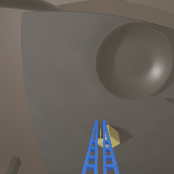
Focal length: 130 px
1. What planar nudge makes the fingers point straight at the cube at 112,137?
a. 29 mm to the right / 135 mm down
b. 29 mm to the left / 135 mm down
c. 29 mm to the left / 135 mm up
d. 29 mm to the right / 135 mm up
a.
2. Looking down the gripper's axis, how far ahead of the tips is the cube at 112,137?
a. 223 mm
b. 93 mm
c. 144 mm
b.
